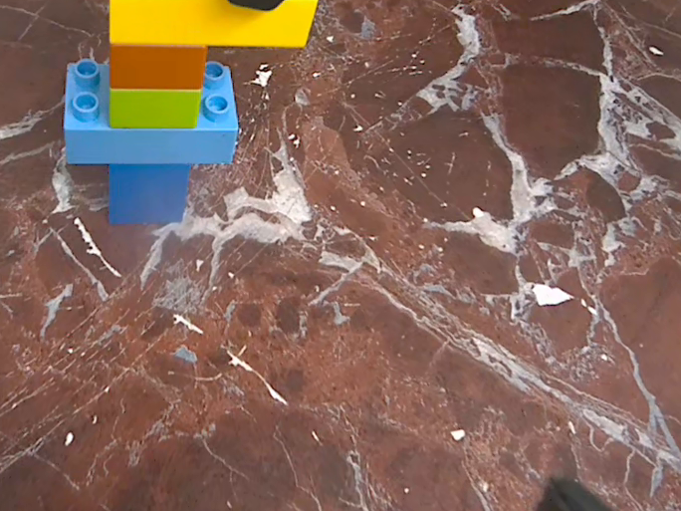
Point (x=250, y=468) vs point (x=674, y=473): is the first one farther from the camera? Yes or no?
no

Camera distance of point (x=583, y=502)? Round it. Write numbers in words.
ten centimetres

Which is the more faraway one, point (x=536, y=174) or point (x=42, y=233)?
point (x=536, y=174)

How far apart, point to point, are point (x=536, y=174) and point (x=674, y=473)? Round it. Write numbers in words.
thirteen centimetres

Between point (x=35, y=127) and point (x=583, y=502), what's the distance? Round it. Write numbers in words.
twenty-six centimetres

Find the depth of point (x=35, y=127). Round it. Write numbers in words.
twenty-eight centimetres

